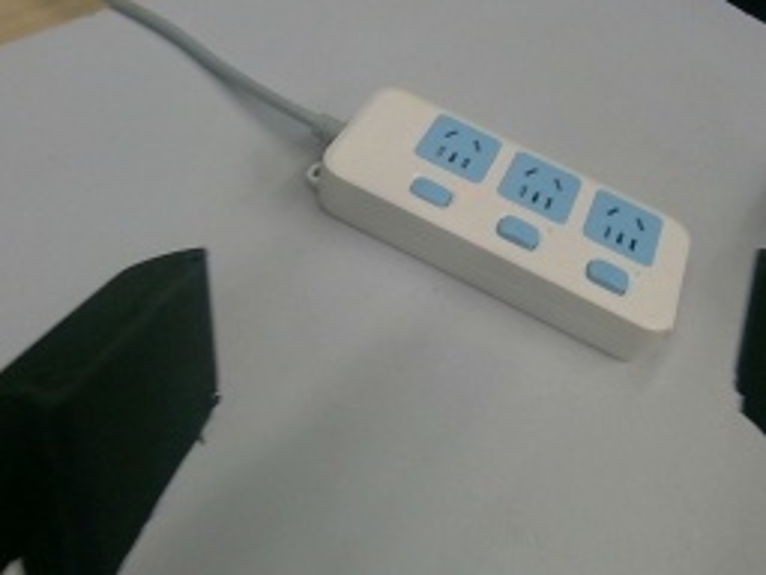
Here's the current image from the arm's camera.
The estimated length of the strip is 6.6 inches.
